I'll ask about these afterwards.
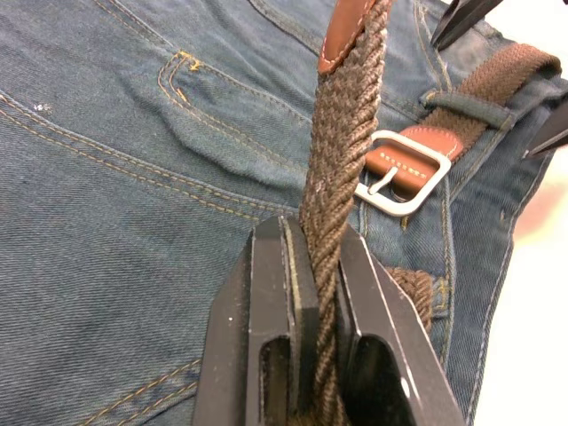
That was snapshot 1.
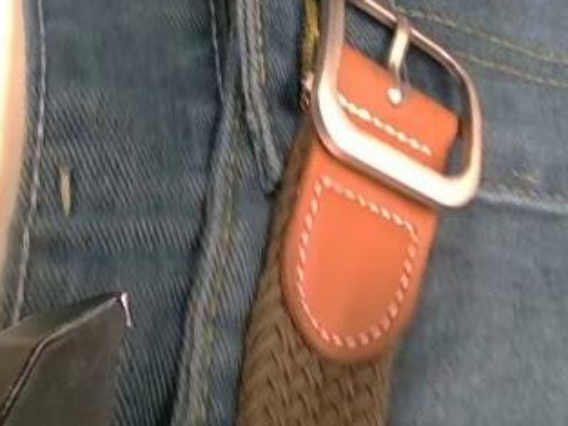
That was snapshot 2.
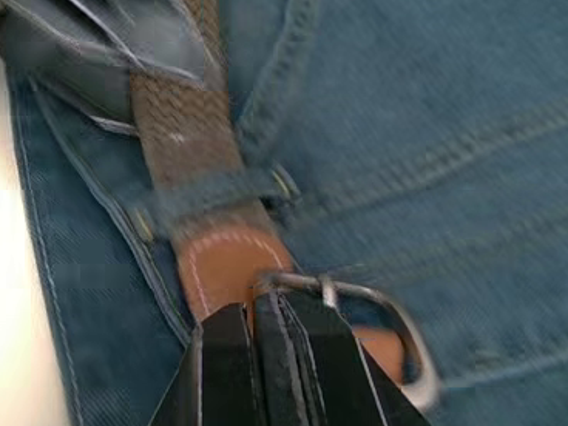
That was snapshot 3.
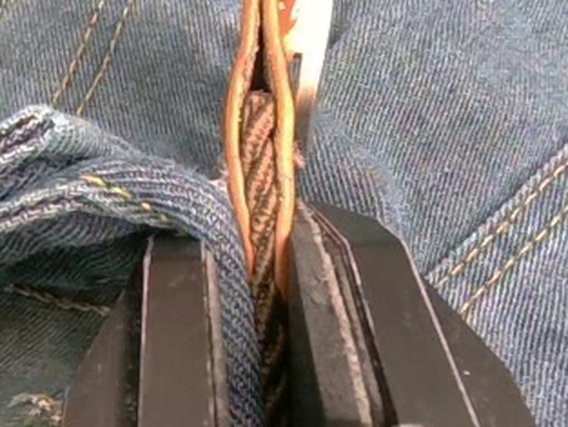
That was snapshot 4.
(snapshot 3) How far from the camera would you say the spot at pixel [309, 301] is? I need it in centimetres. Roughly 8.5 cm
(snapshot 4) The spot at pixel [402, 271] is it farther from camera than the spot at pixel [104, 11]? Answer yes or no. No
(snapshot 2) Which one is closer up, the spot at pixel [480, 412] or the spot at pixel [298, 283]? The spot at pixel [298, 283]
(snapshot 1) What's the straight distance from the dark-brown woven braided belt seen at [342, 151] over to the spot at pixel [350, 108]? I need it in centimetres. Roughly 0.9 cm
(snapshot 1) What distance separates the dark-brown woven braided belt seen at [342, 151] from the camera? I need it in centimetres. Roughly 7.0 cm
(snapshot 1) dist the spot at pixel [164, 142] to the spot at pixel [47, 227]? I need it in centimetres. Roughly 6.6 cm
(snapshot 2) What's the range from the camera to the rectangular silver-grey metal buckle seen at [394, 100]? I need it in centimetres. Roughly 14.7 cm
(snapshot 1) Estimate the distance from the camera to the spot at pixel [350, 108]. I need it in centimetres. Roughly 7.2 cm
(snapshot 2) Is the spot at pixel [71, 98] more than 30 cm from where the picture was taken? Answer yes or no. No
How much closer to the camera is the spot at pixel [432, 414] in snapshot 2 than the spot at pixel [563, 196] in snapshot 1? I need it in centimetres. 7.3 cm
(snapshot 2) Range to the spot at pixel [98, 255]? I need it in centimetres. Roughly 13.2 cm
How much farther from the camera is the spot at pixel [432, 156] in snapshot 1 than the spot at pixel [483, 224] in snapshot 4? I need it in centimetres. 2.8 cm
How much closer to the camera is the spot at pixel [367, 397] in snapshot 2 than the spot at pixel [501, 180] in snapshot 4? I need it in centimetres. 2.6 cm
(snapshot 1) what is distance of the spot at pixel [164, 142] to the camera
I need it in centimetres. Roughly 17.9 cm
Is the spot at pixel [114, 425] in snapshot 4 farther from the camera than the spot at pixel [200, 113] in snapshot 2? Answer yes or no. No
